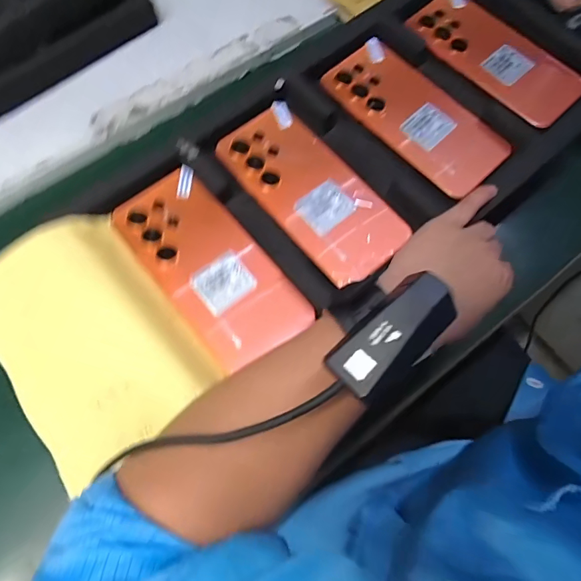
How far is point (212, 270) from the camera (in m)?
0.329
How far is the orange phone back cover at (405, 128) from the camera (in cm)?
39.0
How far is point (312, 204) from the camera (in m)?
0.354
